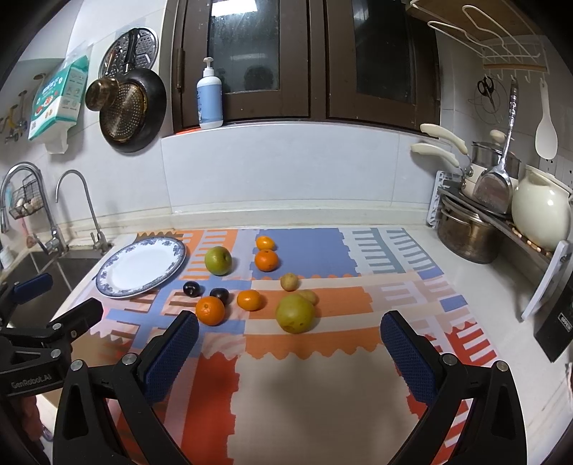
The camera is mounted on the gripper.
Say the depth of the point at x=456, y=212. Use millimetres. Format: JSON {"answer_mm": 394}
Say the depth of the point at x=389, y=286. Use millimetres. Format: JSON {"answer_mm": 341}
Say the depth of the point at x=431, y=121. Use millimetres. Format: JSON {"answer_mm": 472}
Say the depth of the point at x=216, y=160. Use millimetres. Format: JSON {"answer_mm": 468}
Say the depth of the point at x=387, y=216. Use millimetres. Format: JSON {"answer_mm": 540}
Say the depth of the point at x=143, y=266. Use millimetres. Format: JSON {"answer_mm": 383}
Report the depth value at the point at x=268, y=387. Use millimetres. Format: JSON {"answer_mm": 202}
